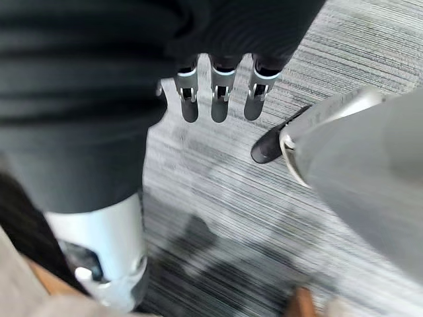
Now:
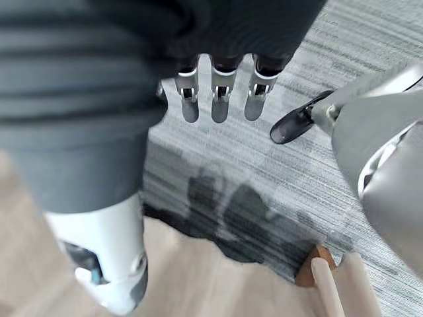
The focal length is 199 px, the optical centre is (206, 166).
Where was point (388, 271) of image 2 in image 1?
[375, 311]
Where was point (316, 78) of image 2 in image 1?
[280, 113]
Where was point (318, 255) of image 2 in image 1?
[299, 300]
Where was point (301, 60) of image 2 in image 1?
hidden
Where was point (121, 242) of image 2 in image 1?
on the gripper
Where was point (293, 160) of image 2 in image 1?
[264, 196]
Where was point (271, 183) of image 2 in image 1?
[245, 221]
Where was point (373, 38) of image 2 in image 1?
[332, 70]
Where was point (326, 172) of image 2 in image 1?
[298, 208]
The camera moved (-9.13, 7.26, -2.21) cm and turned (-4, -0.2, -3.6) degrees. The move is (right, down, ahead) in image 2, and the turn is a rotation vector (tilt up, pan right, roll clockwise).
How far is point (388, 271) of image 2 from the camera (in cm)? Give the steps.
In image 1: (375, 311)
Lens distortion: too large to triangulate
Depth: about 55.2 cm
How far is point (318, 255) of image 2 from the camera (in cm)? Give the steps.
In image 1: (299, 300)
Lens distortion: small
Corrected for the turn = (299, 300) rotated by (4, 0.2, 3.6) degrees = (288, 286)
Shift in y = 286 - 255 = 31 px
Pixels from centre = 286 - 166 = 120 px
Depth = (focal length * move down - pixels from centre * move ahead) / shift = (199 * 7.26 - 120 * (-2.21)) / 31 = (1444.74 - (-265.2)) / 31 = 1709.94 / 31 = 55.2 cm
